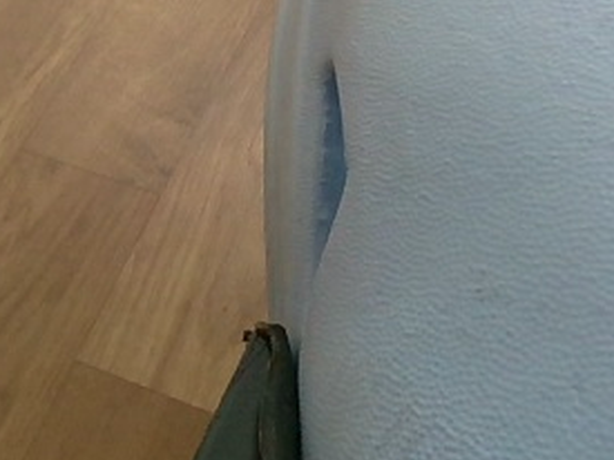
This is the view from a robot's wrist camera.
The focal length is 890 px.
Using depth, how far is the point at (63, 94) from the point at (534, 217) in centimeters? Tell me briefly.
58.0 centimetres or so.
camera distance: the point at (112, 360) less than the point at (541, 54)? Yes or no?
No.
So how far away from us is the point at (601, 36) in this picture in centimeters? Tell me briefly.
About 6.7 centimetres.
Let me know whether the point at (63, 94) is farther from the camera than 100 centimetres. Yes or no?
No.
